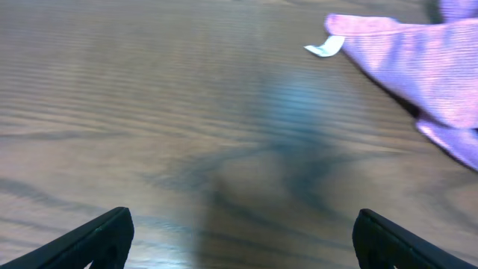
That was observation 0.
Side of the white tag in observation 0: right.
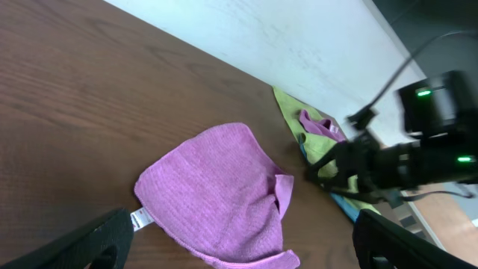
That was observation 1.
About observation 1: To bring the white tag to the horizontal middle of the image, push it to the right.
